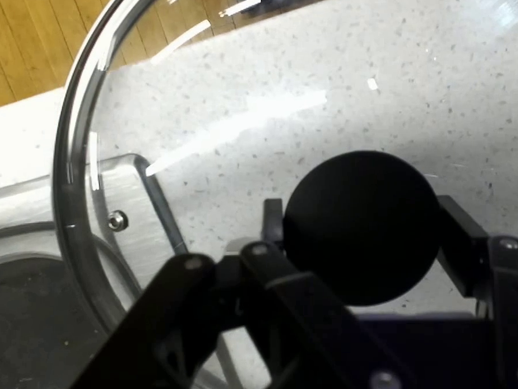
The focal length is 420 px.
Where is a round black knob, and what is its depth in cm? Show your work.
Position in the image: (362, 207)
Edges: (303, 178), (426, 271)
Apparent size = √((426 - 303)² + (271 - 178)²) = 154 px
Physical size ≈ 5.4 cm
Depth = focal length · physical size / apparent size = 420 · 5.4 / 154 = 14.7 cm
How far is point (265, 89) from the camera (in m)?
0.22
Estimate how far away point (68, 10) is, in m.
1.03
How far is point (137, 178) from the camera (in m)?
0.22
